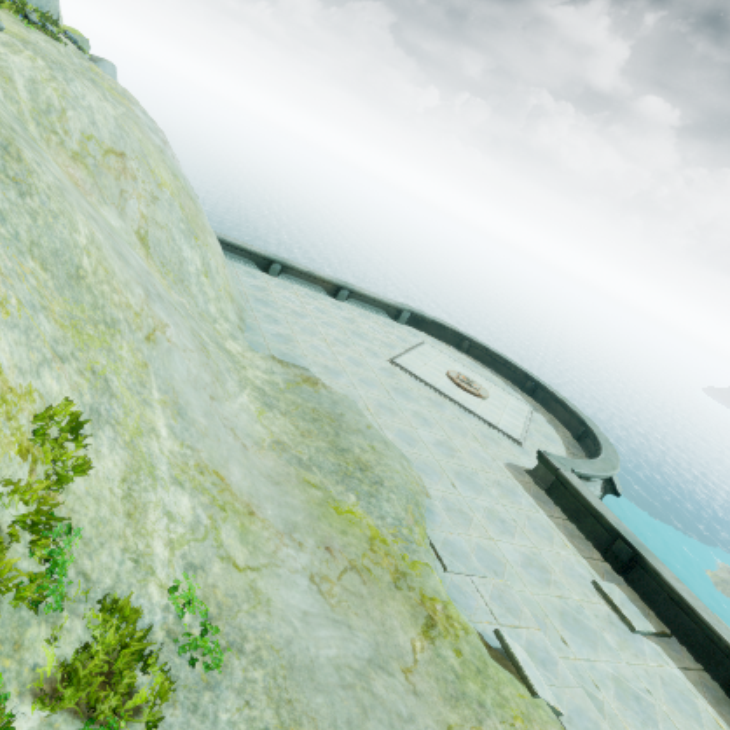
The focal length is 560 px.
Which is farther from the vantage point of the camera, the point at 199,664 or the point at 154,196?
the point at 154,196

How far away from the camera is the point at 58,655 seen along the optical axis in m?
5.62

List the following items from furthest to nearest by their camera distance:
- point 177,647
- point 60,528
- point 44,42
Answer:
point 44,42
point 177,647
point 60,528

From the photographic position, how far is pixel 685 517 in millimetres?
85396

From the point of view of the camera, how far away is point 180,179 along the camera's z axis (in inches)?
708

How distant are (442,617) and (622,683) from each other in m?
4.61

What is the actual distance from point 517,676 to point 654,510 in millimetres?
80551

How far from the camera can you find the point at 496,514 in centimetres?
1569

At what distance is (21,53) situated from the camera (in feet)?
38.2

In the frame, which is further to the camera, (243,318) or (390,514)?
(243,318)

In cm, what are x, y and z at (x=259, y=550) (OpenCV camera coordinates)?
(-168, 279, 877)

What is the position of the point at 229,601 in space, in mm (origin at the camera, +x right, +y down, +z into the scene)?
(-1868, 3120, 7705)

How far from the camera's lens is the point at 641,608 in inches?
590

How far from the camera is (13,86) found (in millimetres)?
10702

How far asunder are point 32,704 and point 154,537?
2412 millimetres

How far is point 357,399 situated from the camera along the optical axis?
1765 centimetres

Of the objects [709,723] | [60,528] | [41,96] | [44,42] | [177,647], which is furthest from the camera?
[44,42]

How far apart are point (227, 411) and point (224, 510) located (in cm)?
299

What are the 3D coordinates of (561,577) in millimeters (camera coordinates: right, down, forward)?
(4509, 4899, 14564)

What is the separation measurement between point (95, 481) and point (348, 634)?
425 centimetres

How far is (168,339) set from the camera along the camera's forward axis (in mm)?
10372

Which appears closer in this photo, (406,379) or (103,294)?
(103,294)

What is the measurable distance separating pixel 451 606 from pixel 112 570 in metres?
6.10
